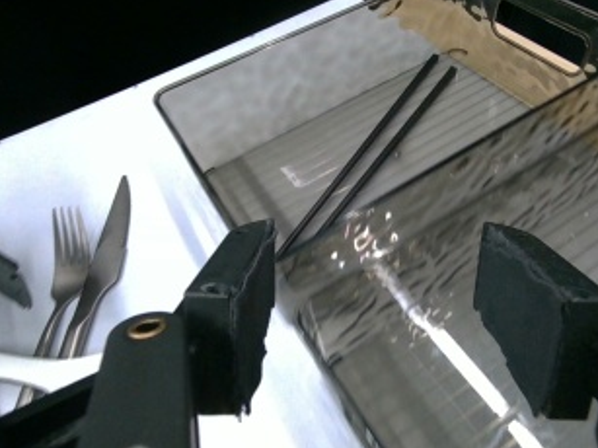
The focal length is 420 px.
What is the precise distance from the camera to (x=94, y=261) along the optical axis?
0.963 ft

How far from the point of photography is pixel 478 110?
1.041ft

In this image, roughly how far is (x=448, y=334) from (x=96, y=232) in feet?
0.810

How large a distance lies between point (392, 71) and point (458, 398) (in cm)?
26.2

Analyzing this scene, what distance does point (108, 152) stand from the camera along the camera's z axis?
364mm

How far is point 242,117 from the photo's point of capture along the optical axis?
0.312 meters

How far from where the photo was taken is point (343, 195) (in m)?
0.293

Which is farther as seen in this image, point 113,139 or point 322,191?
point 113,139

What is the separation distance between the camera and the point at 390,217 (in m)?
0.202

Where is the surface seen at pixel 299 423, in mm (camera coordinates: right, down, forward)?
(0, 100, 213)

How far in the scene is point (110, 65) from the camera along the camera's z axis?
739 mm

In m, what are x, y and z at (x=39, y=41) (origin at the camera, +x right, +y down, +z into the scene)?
(-0.395, -0.280, 0.678)

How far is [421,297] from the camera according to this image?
236mm

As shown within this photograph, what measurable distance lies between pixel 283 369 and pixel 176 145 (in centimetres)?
21.1

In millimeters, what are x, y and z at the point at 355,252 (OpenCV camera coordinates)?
(28, 14, 206)

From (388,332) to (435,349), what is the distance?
0.026 metres

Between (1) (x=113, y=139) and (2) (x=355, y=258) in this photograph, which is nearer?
(2) (x=355, y=258)

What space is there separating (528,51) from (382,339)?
245 mm

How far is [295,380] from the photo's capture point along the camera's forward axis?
22.6cm

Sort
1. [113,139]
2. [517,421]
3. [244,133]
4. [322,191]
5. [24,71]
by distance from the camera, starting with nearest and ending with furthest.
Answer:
[517,421] < [322,191] < [244,133] < [113,139] < [24,71]

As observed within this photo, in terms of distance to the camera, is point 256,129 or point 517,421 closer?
point 517,421

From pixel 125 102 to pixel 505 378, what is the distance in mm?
379

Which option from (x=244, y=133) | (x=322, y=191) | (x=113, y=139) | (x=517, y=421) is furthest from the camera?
(x=113, y=139)
